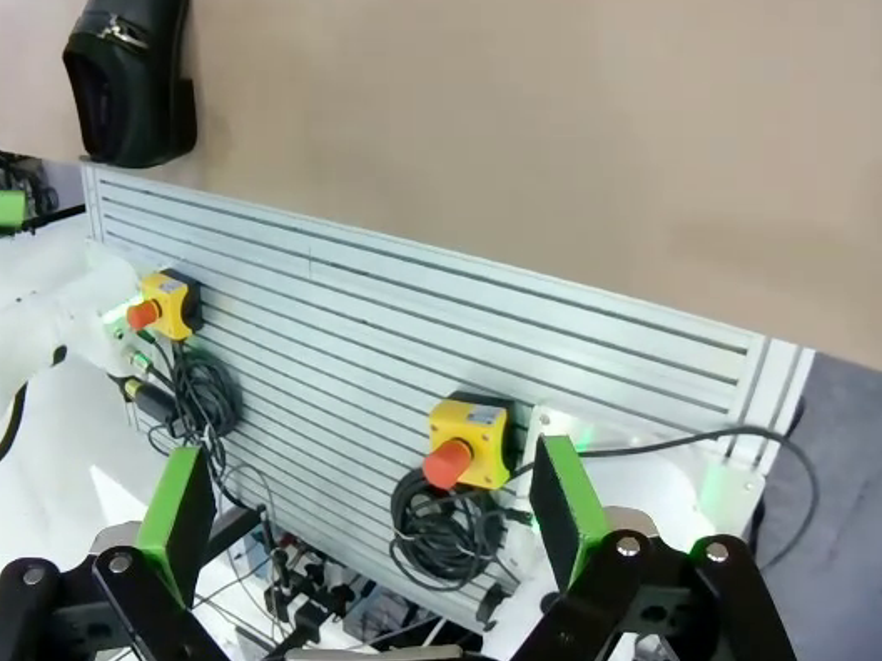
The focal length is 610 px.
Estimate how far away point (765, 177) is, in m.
0.278
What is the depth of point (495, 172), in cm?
38.0
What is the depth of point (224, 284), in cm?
82.4
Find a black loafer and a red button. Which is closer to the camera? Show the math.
Black loafer: pixel (134, 95), depth ≈ 46.8 cm
Red button: pixel (441, 469), depth ≈ 55.1 cm
Depths: 46.8 < 55.1
Closer: black loafer
